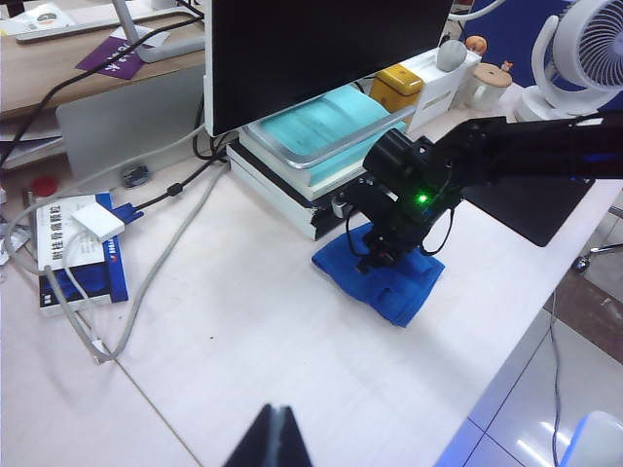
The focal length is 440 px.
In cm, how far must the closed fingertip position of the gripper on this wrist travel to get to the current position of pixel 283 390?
46.5

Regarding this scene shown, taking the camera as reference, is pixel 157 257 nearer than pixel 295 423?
No

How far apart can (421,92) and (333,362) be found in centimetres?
58.8

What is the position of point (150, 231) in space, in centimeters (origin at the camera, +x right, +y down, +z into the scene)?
(-25.4, -0.5, 66.3)

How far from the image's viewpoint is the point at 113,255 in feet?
1.951

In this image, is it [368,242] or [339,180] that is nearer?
[368,242]

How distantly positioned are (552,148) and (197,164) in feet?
1.872

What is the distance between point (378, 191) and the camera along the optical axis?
24.25 inches

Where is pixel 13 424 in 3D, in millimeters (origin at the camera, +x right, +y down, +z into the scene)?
(-320, 198, 459)

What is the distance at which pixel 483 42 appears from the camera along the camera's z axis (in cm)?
114.2

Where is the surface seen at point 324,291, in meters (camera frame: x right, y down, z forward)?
(0.007, 0.083, 0.644)

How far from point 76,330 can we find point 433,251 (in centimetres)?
53.0

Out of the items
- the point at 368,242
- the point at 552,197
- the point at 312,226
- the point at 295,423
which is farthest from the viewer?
the point at 552,197

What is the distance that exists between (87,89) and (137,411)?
45.3cm

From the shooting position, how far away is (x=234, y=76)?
1.672 feet

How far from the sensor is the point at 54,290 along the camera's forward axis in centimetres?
53.9

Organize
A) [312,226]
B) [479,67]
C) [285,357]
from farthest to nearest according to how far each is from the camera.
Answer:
[479,67], [312,226], [285,357]

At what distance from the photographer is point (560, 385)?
1.608 meters

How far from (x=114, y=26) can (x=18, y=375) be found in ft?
1.949

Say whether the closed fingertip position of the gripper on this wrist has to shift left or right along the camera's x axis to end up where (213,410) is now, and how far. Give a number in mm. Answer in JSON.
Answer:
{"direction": "left", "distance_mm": 112}

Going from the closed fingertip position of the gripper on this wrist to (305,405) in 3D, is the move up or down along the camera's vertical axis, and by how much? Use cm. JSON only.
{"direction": "down", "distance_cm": 16.5}

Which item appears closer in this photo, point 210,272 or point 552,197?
point 210,272

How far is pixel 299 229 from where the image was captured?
0.718 metres

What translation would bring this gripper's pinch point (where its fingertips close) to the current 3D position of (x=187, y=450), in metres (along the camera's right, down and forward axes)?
(-0.132, 0.192, 0.377)

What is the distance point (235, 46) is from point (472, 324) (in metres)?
0.493

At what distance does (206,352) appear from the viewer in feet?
1.803

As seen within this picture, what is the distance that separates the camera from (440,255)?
73.6 centimetres
